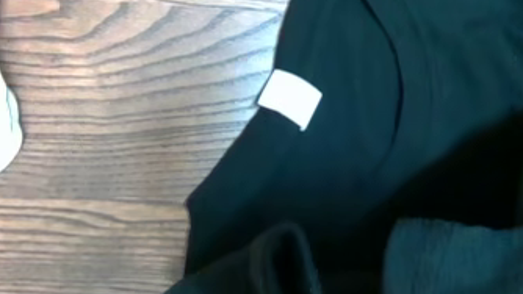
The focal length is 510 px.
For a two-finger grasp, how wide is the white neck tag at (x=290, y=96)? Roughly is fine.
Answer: Roughly 3cm.
